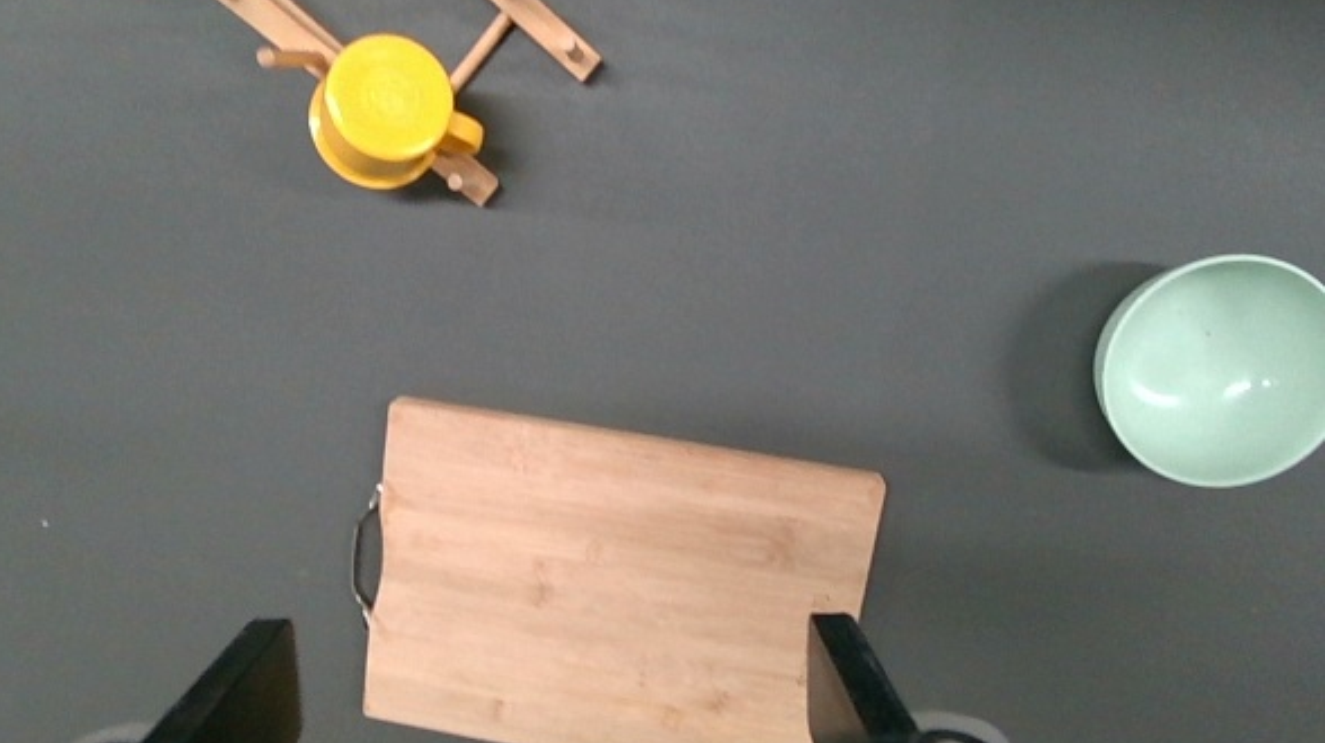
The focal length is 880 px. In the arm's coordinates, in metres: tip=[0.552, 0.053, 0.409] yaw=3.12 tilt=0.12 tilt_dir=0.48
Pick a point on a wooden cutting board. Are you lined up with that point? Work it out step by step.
Wooden cutting board: pixel (600, 593)
Spot straight below the gripper: (664, 343)
Error right in the picture ≈ -0.044 m
Error up in the picture ≈ -0.171 m
Picture right, in the arm's axes = (cos(yaw), sin(yaw)) = (cos(3.12), sin(3.12)) = (-1.000, 0.022)
Picture up, in the arm's axes = (-sin(yaw), cos(yaw)) = (-0.022, -1.000)
Move = error right × picture right + error up × picture up = -0.044 × (-1.000, 0.022) + (-0.171) × (-0.022, -1.000) = (0.048, 0.170) m
New position = tip + move = (0.552, 0.053) + (0.048, 0.170) = (0.600, 0.223) m
Distance to move = √(0.048² + 0.170²) = 0.177 m
Lined up (within 0.02 m)? 0.177 ≥ 0.02, so no
